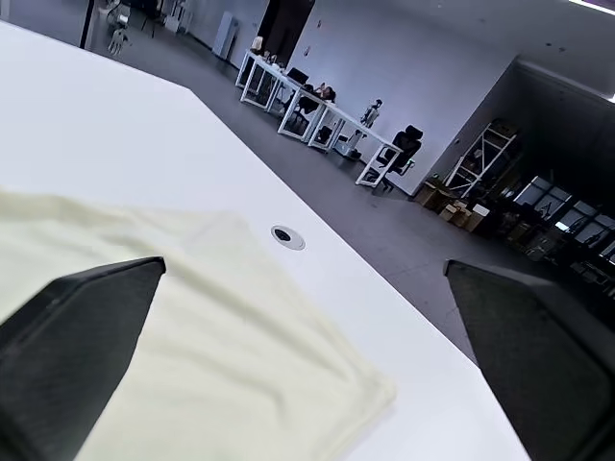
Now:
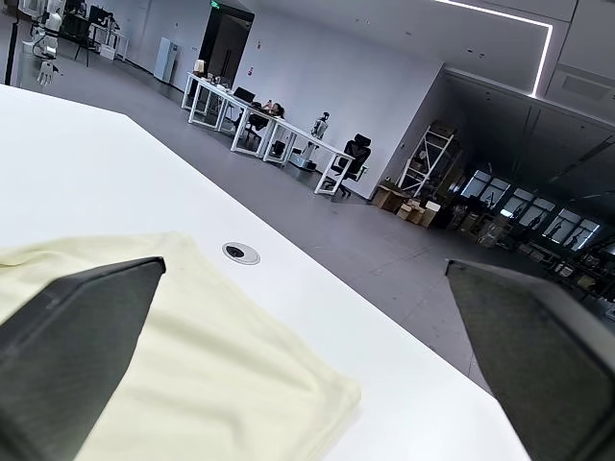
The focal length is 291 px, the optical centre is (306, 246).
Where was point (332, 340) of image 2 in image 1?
[371, 336]
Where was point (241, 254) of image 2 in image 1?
[288, 238]
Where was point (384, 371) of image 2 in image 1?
[421, 374]
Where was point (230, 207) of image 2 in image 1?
[280, 191]
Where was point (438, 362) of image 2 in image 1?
[476, 375]
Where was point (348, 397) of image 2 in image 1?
[383, 393]
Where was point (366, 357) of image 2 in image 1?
[403, 358]
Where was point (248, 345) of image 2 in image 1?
[292, 328]
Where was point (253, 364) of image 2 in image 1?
[296, 347]
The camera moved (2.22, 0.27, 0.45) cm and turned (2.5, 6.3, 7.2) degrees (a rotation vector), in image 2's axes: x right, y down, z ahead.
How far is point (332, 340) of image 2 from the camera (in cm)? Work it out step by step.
Same point in image 1: (371, 336)
Lens distortion: small
Corrected for the turn = (371, 336) rotated by (-2.5, -6.3, -7.2) degrees = (350, 341)
Disparity in x = 350 - 332 = 18 px
Pixels from centre = 350 - 306 = 44 px
Depth = (focal length * move right - pixels from centre * move ahead) / disparity = (291 * 2.22 - 44 * 0.45) / 18 = (646.02 - 19.8) / 18 = 626.22 / 18 = 34.8 cm
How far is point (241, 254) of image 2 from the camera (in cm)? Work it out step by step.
Same point in image 1: (288, 238)
Lens distortion: small
Corrected for the turn = (288, 238) rotated by (-2.5, -6.3, -7.2) degrees = (256, 255)
Disparity in x = 256 - 241 = 15 px
Pixels from centre = 256 - 306 = -50 px
Depth = (focal length * move right - pixels from centre * move ahead) / disparity = (291 * 2.22 - (-50) * 0.45) / 15 = (646.02 - (-22.5)) / 15 = 668.52 / 15 = 44.6 cm
